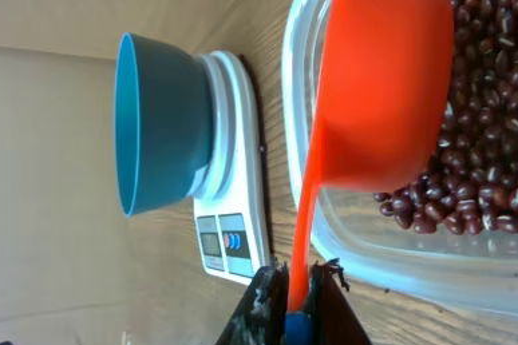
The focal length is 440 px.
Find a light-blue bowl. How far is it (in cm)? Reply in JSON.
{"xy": [163, 102], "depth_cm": 33.3}
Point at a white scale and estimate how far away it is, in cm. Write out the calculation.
Location: (229, 193)
Opposite edges: (217, 51), (235, 280)
Span in the image = √((235 - 217)² + (280 - 51)²) = 230 px
Real span ≈ 21.2 cm
Depth = focal length × real span / span in the image = 440 × 21.2 / 230 = 40.6 cm
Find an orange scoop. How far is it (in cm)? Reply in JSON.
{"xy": [390, 32], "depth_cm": 9.2}
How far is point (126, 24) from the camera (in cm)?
88.9
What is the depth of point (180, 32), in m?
0.645
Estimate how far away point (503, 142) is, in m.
0.144
